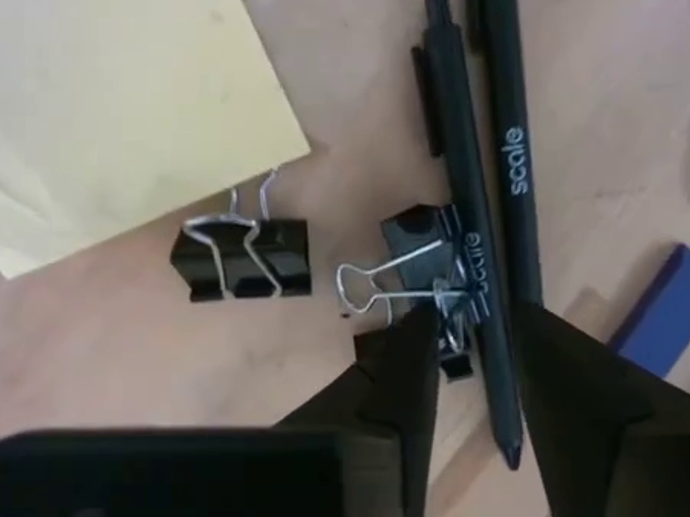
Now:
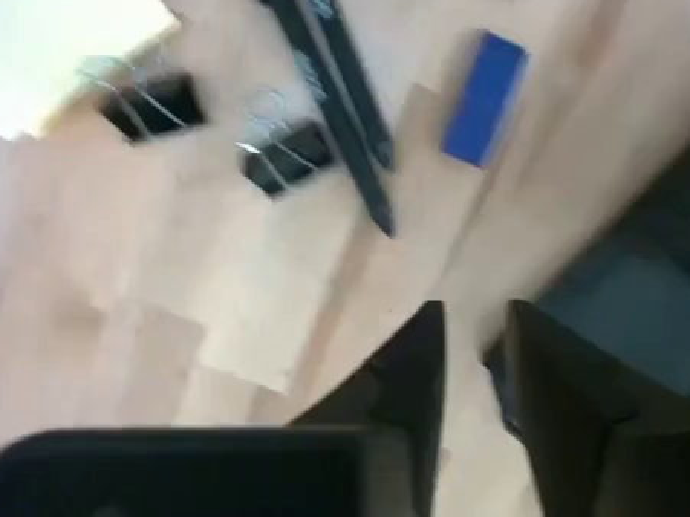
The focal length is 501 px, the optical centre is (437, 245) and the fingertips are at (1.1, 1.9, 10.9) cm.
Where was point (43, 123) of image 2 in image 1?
[71, 248]
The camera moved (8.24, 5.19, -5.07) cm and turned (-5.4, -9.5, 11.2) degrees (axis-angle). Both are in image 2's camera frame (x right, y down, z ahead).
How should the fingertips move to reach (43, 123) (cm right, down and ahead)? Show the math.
Match in image 1: (71, 248)
Lens distortion: small
Without the rotation = (71, 248) rotated by (5.4, 9.5, -11.2) degrees = (188, 259)
Parallax in x = 188 - 43 = 145 px
Pixels from centre = 188 - 437 = -249 px
Depth = (focal length · move right - pixels from centre · move ahead) / parallax = (501 · 8.24 - (-249) · (-5.07)) / 145 = (4128.24 - 1262.43) / 145 = 2865.81 / 145 = 19.8 cm
Right of the camera ≈ -15.8 cm
Down from the camera ≈ -4.9 cm
Offset = (right, down, depth) - fingertips = (-15.8, -4.9, 19.8) - (1.1, 1.9, 10.9) = (-16.9, -6.8, 8.9) cm
Would the fingertips close on that exact spot? no
